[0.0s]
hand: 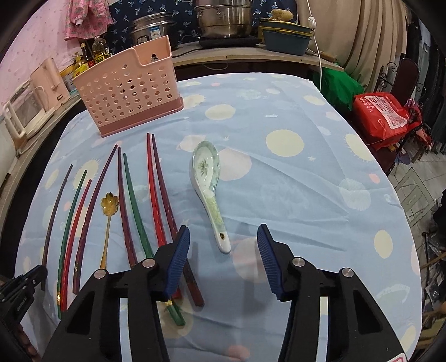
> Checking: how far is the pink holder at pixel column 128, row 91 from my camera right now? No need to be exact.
23 centimetres
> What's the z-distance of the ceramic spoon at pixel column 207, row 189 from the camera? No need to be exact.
18 centimetres
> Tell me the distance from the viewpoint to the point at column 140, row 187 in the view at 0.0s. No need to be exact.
19 centimetres
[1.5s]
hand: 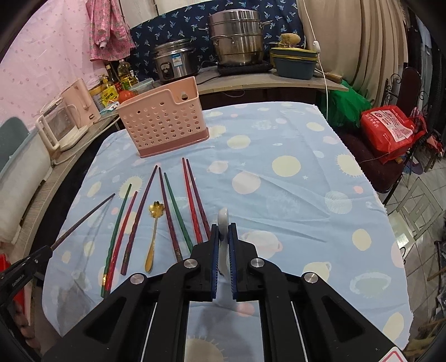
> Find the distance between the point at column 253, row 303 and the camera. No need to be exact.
16 centimetres
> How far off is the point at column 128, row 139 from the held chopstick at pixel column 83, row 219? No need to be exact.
31 centimetres
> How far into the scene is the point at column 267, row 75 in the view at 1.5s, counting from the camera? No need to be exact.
68 centimetres
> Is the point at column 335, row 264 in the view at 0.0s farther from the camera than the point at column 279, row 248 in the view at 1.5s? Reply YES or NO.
NO
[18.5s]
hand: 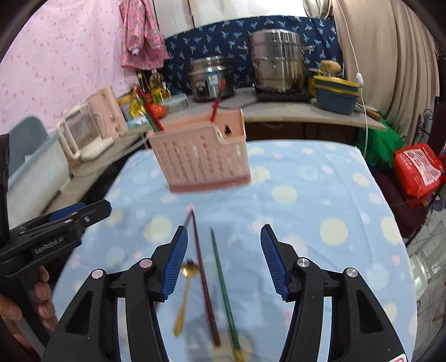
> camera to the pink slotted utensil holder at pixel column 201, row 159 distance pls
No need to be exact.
32 centimetres
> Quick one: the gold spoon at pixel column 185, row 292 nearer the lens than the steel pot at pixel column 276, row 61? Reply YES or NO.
YES
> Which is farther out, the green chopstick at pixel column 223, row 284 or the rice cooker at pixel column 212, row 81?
The rice cooker
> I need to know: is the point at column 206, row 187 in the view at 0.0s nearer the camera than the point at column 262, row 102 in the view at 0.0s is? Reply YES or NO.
YES
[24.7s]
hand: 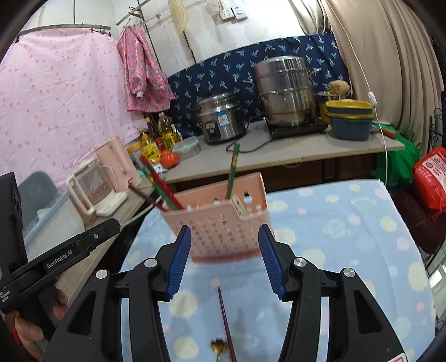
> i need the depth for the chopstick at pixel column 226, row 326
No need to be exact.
21 centimetres
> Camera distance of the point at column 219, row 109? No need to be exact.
82 centimetres
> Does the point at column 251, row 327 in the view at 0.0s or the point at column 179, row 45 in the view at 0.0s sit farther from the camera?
The point at column 179, row 45 in the view at 0.0s
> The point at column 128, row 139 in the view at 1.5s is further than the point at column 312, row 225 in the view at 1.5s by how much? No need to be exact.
29 centimetres
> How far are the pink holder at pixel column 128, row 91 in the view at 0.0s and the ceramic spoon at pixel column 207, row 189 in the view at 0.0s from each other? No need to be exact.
23 centimetres
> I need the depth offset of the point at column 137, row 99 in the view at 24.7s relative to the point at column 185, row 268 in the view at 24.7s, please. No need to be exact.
57 centimetres
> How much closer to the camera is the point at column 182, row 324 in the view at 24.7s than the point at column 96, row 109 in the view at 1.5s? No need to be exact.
37 centimetres
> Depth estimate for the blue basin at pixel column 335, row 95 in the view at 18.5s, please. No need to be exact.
51 centimetres
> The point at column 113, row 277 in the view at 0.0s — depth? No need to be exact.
6 centimetres
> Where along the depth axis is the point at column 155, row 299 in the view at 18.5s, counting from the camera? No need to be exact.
6 centimetres
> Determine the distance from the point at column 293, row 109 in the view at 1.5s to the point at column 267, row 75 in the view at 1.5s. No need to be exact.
38 centimetres
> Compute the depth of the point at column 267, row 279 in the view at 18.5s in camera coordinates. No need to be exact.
21 centimetres
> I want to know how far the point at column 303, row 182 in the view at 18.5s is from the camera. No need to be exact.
34 centimetres
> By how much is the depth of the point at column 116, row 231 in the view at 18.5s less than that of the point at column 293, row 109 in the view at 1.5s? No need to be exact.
13 centimetres
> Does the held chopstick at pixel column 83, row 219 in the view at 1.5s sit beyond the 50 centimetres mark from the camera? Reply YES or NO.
NO
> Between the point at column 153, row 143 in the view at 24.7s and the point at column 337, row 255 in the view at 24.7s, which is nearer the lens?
The point at column 337, row 255 in the view at 24.7s
